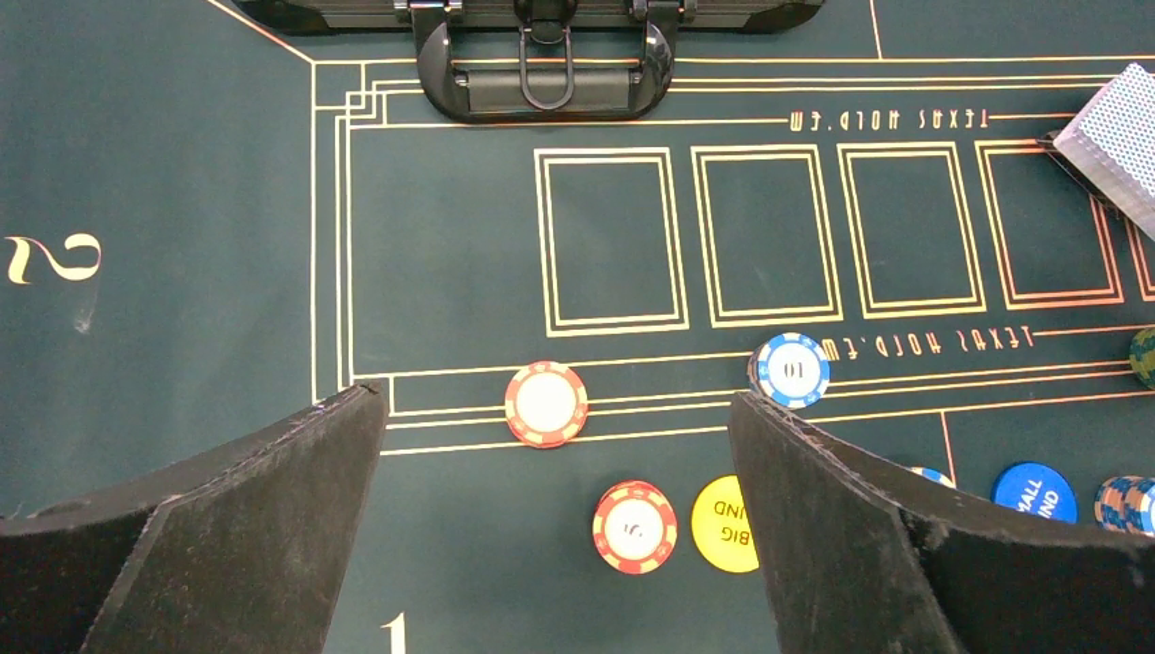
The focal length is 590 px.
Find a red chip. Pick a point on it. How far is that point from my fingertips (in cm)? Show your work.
Where the fingertips would meet: pixel (553, 401), depth ≈ 14.9 cm
Red chip: pixel (546, 403), depth ≈ 27.9 cm
Forward = object depth − fingertip depth = 27.9 − 14.9 = 13.0 cm
Right of the fingertips ≈ -0.8 cm
Down from the fingertips ≈ 1.6 cm
Total distance = √(forward² + right² + down²) = √(13.0² + (-0.8)² + 1.6²) = 13.1 cm
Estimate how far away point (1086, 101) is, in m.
0.38
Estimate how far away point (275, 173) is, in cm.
31.7
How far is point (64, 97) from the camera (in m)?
0.31
